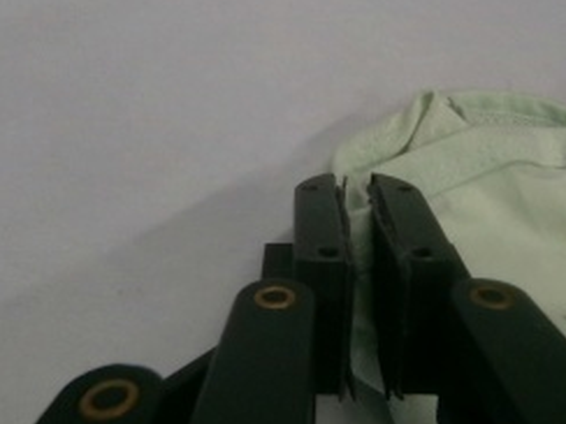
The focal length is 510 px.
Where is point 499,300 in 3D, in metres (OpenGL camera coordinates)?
(0.029, -0.012, -0.067)

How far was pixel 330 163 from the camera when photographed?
0.375 feet

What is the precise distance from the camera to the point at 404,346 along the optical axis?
74 mm

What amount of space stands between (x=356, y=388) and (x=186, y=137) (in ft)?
0.211

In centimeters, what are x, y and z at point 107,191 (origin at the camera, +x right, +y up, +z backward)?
(-3.6, 0.4, -10.5)

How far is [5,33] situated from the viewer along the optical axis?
0.113m

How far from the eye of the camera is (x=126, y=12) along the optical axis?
12.4 centimetres

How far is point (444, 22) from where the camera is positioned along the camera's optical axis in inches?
6.12

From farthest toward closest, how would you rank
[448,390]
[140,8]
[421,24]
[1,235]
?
[421,24] > [140,8] > [1,235] > [448,390]

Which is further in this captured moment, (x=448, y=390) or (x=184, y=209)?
(x=184, y=209)

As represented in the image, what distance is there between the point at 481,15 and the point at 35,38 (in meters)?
0.134

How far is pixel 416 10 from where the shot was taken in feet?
0.506

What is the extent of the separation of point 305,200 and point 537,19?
0.430 ft

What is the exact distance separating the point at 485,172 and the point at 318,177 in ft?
0.115

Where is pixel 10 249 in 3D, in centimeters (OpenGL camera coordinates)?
(-5.0, -0.7, -9.5)

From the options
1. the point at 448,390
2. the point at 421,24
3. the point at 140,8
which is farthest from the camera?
the point at 421,24

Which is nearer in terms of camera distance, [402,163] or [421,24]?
[402,163]

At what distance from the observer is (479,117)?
0.115m

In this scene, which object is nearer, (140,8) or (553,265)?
(553,265)

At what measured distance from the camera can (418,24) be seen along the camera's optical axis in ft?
0.498

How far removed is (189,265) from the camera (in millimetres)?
103

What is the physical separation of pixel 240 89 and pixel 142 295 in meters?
0.055

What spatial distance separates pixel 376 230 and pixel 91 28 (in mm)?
85
